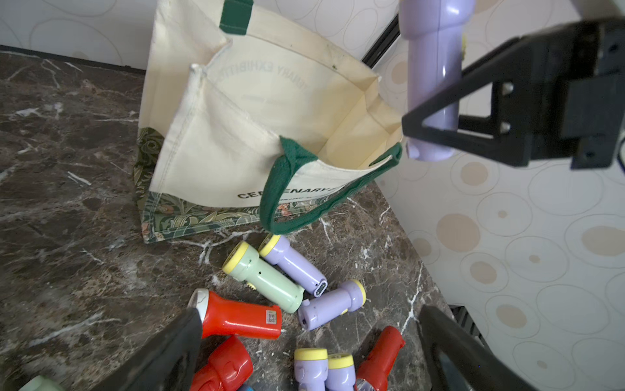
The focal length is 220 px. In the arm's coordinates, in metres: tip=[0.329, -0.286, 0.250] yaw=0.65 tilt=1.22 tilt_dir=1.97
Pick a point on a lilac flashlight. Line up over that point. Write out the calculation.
Lilac flashlight: pixel (276, 250)
Spot straight below the gripper: (193, 358)
Offset right in the image ~ 0.071 m
Offset up in the image ~ 0.126 m
Image right, in the arm's axes = (cos(yaw), sin(yaw)) = (cos(0.65), sin(0.65)) = (0.796, 0.605)
Image up, in the arm's axes = (-sin(yaw), cos(yaw)) = (-0.605, 0.796)
Move = offset right * image right + offset up * image up = 0.071 * (0.796, 0.605) + 0.126 * (-0.605, 0.796) = (-0.020, 0.143) m
Target = tip + move = (0.329, -0.286) + (-0.020, 0.143) = (0.309, -0.143) m
Length of the move = sqrt((-0.020)**2 + 0.143**2) = 0.144 m
Already lined up (within 0.02 m)? 0.144 >= 0.02, so no
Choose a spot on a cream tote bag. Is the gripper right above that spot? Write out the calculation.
Cream tote bag: pixel (302, 131)
Spot straight below the gripper: (193, 358)
Offset right in the image ~ 0.078 m
Offset up in the image ~ 0.345 m
Image right, in the arm's axes = (cos(yaw), sin(yaw)) = (cos(0.65), sin(0.65)) = (0.796, 0.605)
Image up, in the arm's axes = (-sin(yaw), cos(yaw)) = (-0.605, 0.796)
Move = offset right * image right + offset up * image up = 0.078 * (0.796, 0.605) + 0.345 * (-0.605, 0.796) = (-0.147, 0.322) m
Target = tip + move = (0.329, -0.286) + (-0.147, 0.322) = (0.182, 0.036) m
Length of the move = sqrt((-0.147)**2 + 0.322**2) = 0.354 m
Lined up (within 0.02 m)? 0.354 >= 0.02, so no
